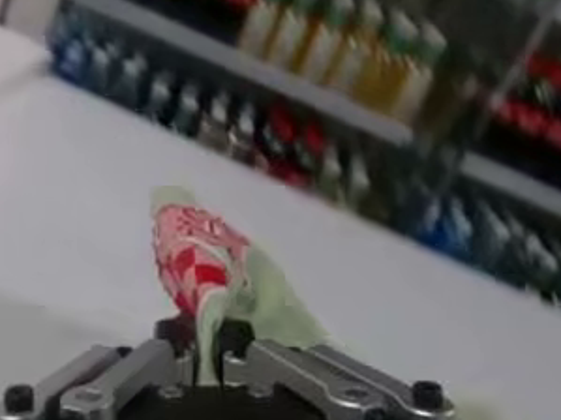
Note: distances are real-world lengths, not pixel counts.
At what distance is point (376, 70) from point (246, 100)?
12.94 inches

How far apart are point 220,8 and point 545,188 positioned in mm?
794

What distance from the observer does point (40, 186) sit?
0.414 m

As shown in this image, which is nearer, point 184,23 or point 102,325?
point 102,325

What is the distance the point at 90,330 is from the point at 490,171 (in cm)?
122.0

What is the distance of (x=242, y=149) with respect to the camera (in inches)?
54.61

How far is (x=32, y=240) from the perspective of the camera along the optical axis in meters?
0.363

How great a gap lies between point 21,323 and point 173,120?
1.103 meters

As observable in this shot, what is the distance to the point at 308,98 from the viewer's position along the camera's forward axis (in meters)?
1.357

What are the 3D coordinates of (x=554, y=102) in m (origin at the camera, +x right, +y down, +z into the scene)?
(0.570, -0.232, 1.412)

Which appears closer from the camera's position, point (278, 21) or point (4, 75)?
point (4, 75)

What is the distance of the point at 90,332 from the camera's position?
0.326 meters

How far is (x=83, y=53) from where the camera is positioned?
131.1cm

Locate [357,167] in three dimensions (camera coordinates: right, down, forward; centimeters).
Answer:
(17.3, -10.1, 150.5)

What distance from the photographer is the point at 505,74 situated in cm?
122.3

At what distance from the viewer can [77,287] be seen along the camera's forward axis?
13.79 inches

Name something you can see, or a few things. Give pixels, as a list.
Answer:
- red-and-white printed graphic (190,255)

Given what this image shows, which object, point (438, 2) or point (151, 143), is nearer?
point (151, 143)
